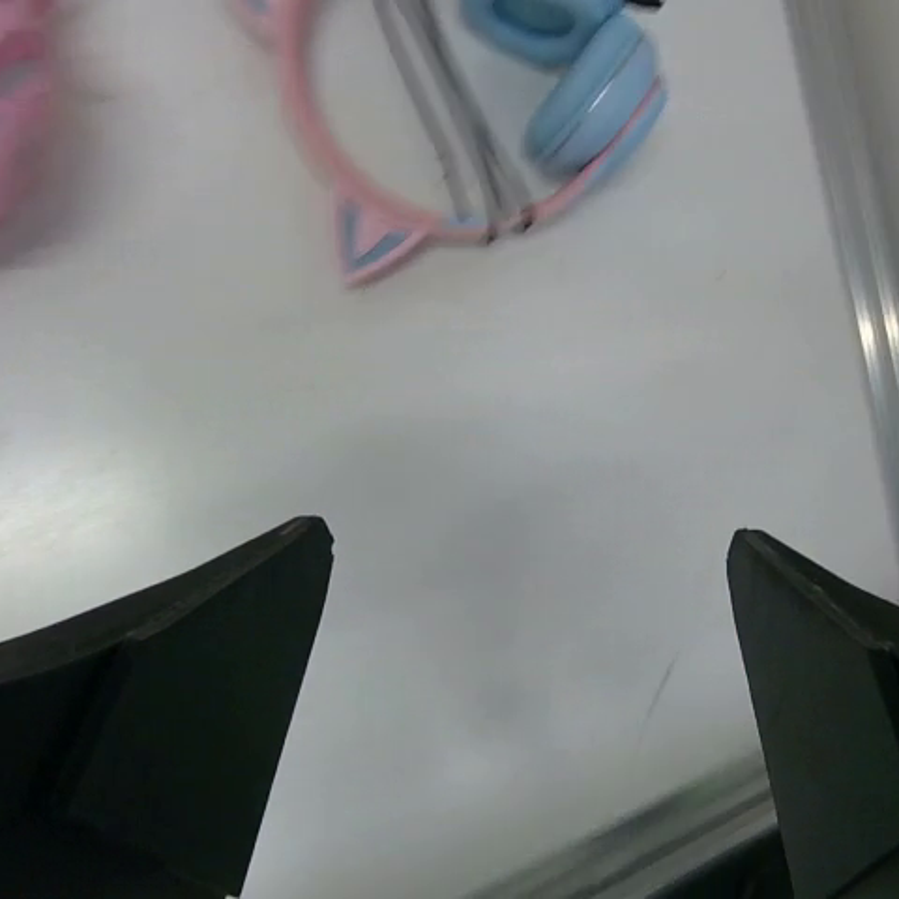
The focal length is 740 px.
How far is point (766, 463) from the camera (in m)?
0.506
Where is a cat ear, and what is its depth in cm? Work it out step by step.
Position in the image: (373, 244)
Edge pixels: (354, 285), (383, 216)
Size in pixels = √((383 − 354)² + (285 − 216)²) = 75 px
Actual size ≈ 4.2 cm
Depth = focal length × actual size ÷ size in pixels = 740 × 4.2 ÷ 75 = 41.4 cm
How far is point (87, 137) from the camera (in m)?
0.343
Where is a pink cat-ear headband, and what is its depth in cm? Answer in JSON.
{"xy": [605, 103], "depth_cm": 37.8}
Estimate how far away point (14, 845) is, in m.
0.067
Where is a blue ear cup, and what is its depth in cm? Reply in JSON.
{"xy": [547, 32], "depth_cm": 41.3}
